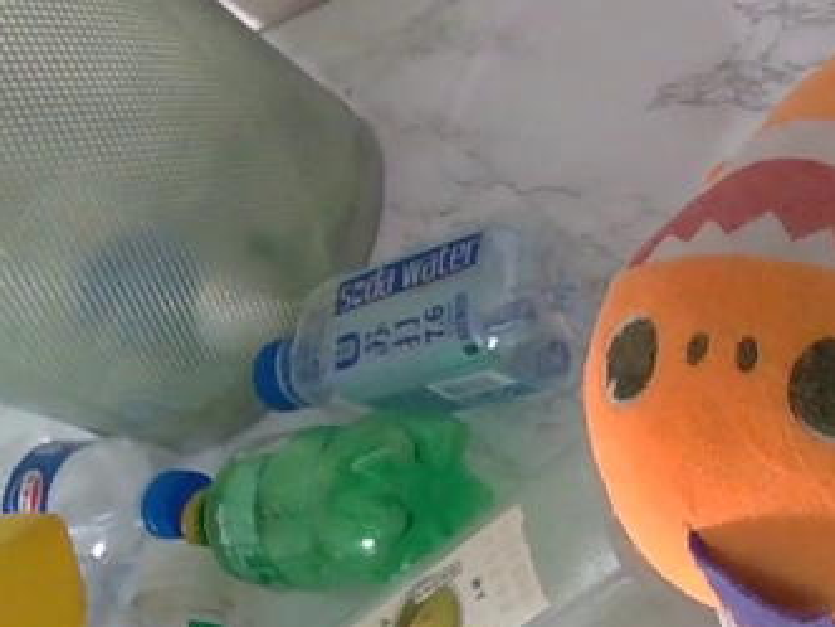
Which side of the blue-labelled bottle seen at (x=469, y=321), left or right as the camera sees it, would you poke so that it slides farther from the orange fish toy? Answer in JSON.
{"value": "right"}
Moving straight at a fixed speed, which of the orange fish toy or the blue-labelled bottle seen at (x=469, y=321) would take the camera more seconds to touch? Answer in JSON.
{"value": "the blue-labelled bottle"}
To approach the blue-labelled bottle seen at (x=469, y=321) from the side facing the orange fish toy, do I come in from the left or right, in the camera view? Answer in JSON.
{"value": "right"}
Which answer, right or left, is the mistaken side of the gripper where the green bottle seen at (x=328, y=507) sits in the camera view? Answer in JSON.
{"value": "right"}
